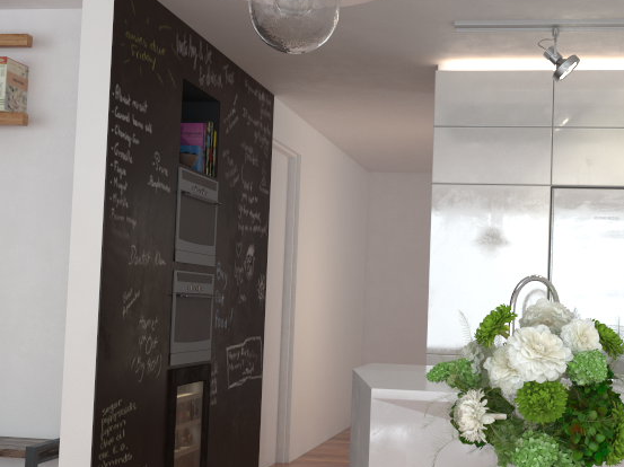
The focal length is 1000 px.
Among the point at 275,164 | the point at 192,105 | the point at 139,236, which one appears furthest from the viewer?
the point at 275,164

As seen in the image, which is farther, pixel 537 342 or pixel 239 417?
pixel 239 417

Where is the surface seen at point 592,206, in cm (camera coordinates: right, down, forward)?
(148, -14, 518)

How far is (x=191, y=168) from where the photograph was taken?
5.11 meters

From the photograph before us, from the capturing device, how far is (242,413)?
6045 millimetres

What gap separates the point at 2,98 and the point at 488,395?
3576 mm

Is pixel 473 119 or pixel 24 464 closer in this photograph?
pixel 24 464

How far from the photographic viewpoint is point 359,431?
3678 mm

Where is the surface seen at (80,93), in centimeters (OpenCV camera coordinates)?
(-95, -58, 420)

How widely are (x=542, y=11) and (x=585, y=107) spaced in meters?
0.91

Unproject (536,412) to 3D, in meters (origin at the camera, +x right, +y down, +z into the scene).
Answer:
(0.36, 0.29, 1.57)

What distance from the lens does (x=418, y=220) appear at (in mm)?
9998

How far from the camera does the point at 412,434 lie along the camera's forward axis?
3.41 meters

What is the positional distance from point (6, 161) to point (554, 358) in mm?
3808

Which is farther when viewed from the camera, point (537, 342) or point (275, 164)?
point (275, 164)

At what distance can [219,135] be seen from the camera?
553cm

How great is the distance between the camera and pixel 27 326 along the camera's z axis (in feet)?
15.6

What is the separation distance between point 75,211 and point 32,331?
0.88 meters

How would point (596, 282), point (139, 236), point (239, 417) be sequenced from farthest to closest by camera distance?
point (239, 417) → point (596, 282) → point (139, 236)

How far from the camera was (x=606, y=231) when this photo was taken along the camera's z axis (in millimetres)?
5149

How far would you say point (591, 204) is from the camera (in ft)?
17.0

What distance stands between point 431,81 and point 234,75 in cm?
118

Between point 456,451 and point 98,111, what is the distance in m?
2.01
